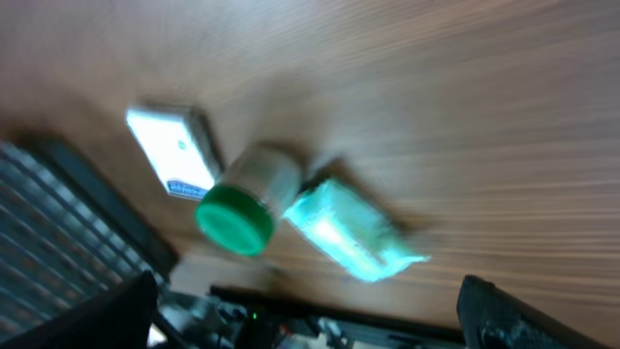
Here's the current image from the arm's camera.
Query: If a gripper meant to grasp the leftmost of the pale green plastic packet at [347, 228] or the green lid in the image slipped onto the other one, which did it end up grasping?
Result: the pale green plastic packet
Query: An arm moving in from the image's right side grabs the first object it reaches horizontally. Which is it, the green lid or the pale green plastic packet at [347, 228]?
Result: the pale green plastic packet
